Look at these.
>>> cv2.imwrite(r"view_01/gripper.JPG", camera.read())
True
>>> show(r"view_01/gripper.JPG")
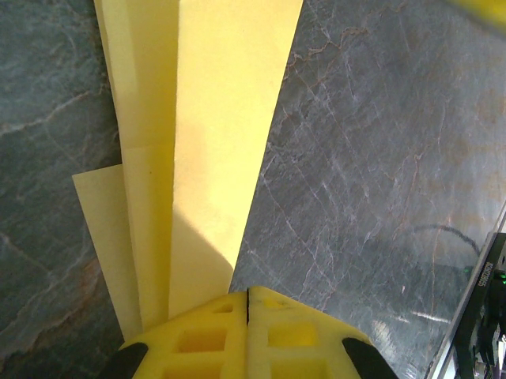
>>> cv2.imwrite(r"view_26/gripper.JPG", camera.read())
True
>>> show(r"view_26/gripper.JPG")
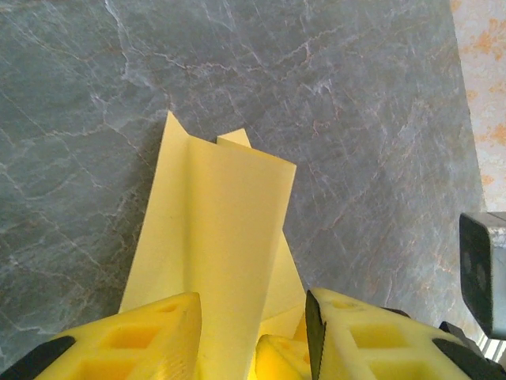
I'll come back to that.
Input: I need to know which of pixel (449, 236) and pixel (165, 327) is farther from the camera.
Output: pixel (449, 236)
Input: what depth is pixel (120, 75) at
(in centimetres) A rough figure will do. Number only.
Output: 14
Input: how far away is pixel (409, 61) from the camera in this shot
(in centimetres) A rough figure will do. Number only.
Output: 34
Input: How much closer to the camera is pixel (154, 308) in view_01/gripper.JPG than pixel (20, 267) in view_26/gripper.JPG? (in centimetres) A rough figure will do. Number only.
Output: 3
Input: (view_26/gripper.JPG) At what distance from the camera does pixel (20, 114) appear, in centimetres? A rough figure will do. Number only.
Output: 11
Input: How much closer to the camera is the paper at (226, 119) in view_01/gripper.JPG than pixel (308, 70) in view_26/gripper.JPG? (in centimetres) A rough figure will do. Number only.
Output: 13
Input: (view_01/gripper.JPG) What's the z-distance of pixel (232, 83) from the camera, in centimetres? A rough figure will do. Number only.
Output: 10
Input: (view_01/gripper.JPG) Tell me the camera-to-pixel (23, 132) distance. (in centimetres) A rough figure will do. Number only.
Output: 6
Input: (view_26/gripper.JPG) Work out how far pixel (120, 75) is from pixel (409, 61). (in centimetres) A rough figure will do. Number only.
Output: 32
